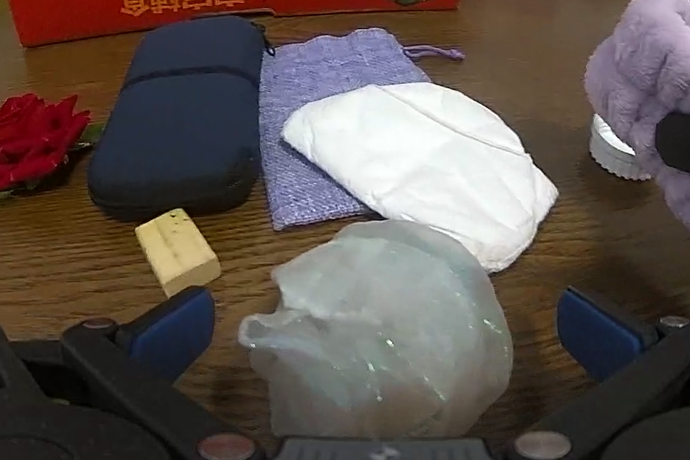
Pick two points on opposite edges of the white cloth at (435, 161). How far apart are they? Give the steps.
Actual span ~ 10.7 cm
Endpoints: (325, 98), (540, 222)
Span in the image = sqrt((540 - 325)**2 + (222 - 98)**2) = 248 px
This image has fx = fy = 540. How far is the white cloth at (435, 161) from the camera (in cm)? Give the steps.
Depth = focal length * actual span / span in the image = 540 * 10.7 / 248 = 23.3 cm
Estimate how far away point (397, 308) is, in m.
0.11
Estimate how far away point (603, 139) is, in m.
0.24
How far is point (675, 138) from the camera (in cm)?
16.0
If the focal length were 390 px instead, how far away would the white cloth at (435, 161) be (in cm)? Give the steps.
Depth = focal length * actual span / span in the image = 390 * 10.7 / 248 = 16.8 cm
